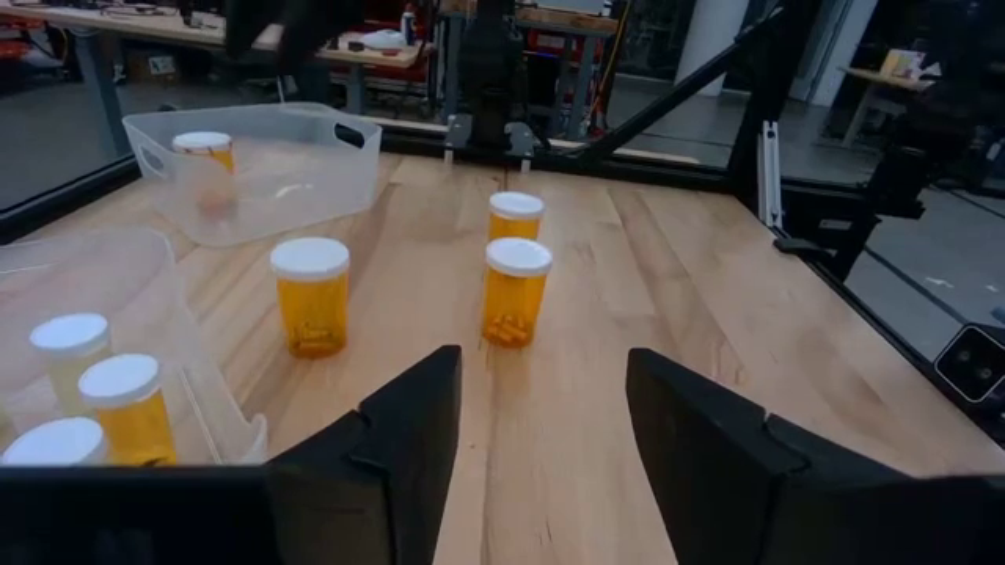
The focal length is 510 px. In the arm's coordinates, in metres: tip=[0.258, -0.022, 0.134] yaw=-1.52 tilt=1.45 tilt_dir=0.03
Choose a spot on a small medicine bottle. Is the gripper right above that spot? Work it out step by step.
Small medicine bottle: pixel (120, 383)
Where the gripper would land: below the picture
Gap right in the picture ≈ -0.157 m
Gap up in the picture ≈ 0.075 m
Picture right, in the arm's axes = (cos(yaw), sin(yaw)) = (cos(-1.52), sin(-1.52)) = (0.051, -0.999)
Picture up, in the arm's axes = (-sin(yaw), cos(yaw)) = (0.999, 0.051)
Move = gap right × picture right + gap up × picture up = -0.157 × (0.051, -0.999) + 0.075 × (0.999, 0.051) = (0.067, 0.161) m
Target = tip + move = (0.258, -0.022) + (0.067, 0.161) = (0.325, 0.139) m
Length of the move = √(0.067² + 0.161²) = 0.174 m
Lined up (within 0.02 m)? 0.174 ≥ 0.02, so no
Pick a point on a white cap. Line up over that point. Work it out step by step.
White cap: pixel (308, 259)
Where the gripper would land: below the picture
Gap right in the picture ≈ -0.118 m
Gap up in the picture ≈ 0.184 m
Picture right, in the arm's axes = (cos(yaw), sin(yaw)) = (cos(-1.52), sin(-1.52)) = (0.051, -0.999)
Picture up, in the arm's axes = (-sin(yaw), cos(yaw)) = (0.999, 0.051)
Move = gap right × picture right + gap up × picture up = -0.118 × (0.051, -0.999) + 0.184 × (0.999, 0.051) = (0.178, 0.127) m
Target = tip + move = (0.258, -0.022) + (0.178, 0.127) = (0.436, 0.105) m
Length of the move = √(0.178² + 0.127²) = 0.219 m
Lined up before the move (within 0.02 m)? 0.219 ≥ 0.02, so no
